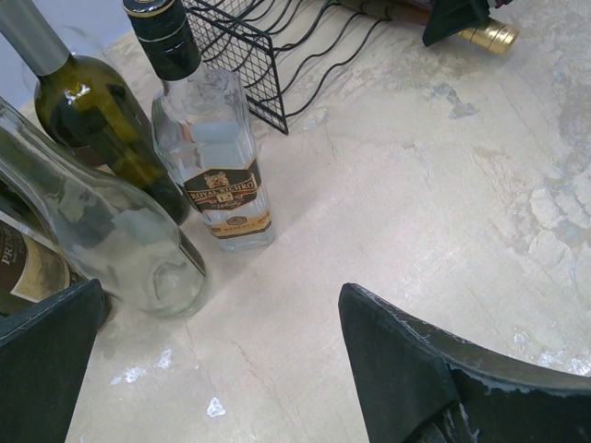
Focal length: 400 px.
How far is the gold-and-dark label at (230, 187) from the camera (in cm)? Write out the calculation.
Actual span ≈ 5.8 cm
Endpoints: (189, 196), (261, 181)
Apparent span = √((261 − 189)² + (196 − 181)²) = 74 px
Distance = focal length × actual span / apparent span = 400 × 5.8 / 74 = 31.4 cm
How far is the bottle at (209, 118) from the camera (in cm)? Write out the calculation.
Actual span ≈ 6.5 cm
Endpoints: (153, 131), (247, 111)
Apparent span = √((247 − 153)² + (131 − 111)²) = 96 px
Distance = focal length × actual span / apparent span = 400 × 6.5 / 96 = 27.1 cm
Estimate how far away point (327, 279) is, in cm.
40.2
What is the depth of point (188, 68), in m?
0.23
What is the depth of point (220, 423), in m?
0.36
